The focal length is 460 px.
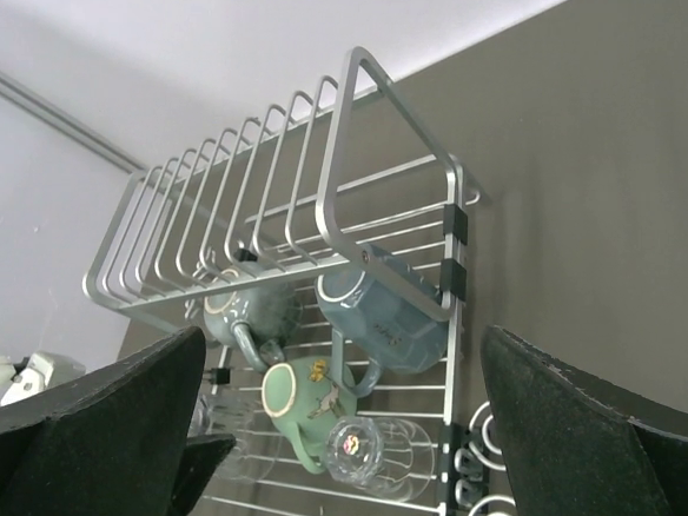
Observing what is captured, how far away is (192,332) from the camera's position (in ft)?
0.450

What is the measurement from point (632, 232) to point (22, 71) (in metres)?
0.981

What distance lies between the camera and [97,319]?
909 millimetres

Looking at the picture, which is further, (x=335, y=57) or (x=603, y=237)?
(x=335, y=57)

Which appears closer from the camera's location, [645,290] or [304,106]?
[645,290]

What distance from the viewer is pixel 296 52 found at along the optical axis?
718mm

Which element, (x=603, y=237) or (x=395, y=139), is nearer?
(x=603, y=237)

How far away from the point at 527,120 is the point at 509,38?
0.153 metres

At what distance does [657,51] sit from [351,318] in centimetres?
40.5

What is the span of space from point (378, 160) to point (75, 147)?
2.189ft

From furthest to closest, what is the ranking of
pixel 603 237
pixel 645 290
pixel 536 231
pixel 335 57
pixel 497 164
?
pixel 335 57
pixel 497 164
pixel 536 231
pixel 603 237
pixel 645 290

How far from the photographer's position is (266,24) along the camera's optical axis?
26.86 inches

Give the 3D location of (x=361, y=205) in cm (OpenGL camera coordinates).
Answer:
(2.3, 6.9, -61.7)

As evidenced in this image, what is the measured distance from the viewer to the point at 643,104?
0.430 m

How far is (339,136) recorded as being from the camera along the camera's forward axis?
0.283 m

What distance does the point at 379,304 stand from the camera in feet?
1.103

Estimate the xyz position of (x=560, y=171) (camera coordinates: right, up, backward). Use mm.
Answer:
(214, 86, -452)

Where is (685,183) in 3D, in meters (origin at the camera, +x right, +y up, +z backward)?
(0.282, 0.062, -0.373)

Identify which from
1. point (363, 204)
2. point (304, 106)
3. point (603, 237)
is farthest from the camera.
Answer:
point (304, 106)

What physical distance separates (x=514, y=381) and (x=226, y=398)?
0.467 metres

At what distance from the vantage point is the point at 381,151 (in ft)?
2.113

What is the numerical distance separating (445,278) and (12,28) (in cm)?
81.8

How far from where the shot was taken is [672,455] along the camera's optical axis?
60 millimetres
